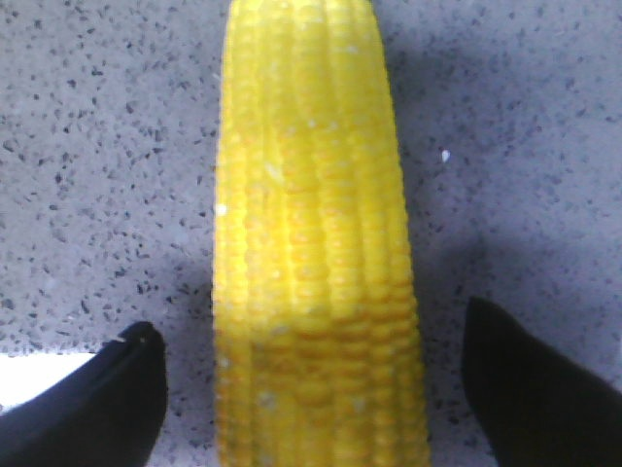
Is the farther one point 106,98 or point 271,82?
point 106,98

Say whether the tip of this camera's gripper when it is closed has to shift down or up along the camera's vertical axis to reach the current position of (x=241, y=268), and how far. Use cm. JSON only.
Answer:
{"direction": "up", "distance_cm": 2.2}

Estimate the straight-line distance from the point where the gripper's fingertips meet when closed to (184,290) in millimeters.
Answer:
49

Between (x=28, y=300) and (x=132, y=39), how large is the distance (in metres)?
0.082

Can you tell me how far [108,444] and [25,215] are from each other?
0.263 feet

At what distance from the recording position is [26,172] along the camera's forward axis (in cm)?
13.9

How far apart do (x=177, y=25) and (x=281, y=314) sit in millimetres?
97

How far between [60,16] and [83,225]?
62 millimetres

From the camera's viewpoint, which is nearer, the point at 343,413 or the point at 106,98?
the point at 343,413

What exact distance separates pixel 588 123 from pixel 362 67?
0.093m

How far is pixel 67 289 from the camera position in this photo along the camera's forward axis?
0.457ft

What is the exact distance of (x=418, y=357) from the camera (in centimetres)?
11.3

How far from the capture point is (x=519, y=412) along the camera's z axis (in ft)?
0.300

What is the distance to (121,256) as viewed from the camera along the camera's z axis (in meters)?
0.141

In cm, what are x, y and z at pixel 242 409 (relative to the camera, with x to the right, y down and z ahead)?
(-1.4, 4.0, 10.4)

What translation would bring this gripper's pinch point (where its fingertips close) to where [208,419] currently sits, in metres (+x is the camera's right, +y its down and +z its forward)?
(-0.032, 0.026, 0.025)

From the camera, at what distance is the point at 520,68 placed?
0.158 meters

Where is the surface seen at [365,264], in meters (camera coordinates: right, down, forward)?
(0.013, 0.009, 0.106)

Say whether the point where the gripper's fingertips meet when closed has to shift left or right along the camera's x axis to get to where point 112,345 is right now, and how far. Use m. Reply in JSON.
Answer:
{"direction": "left", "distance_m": 0.043}

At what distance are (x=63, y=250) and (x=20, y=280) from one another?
0.56 inches

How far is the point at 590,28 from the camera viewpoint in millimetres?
161

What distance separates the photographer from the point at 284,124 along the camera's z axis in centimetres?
10.7

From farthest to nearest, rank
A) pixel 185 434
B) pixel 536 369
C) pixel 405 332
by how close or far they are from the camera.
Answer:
pixel 185 434 > pixel 405 332 > pixel 536 369

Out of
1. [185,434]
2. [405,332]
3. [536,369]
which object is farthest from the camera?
[185,434]

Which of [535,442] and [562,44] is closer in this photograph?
[535,442]

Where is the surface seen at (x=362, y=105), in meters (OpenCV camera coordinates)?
(0.012, -0.027, 0.110)

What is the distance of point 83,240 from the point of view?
0.140m
